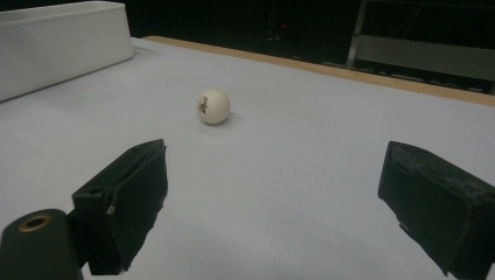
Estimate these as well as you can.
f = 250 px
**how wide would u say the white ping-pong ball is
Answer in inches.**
1.4 in.

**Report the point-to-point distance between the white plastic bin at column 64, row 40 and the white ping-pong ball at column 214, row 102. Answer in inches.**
11.2 in.

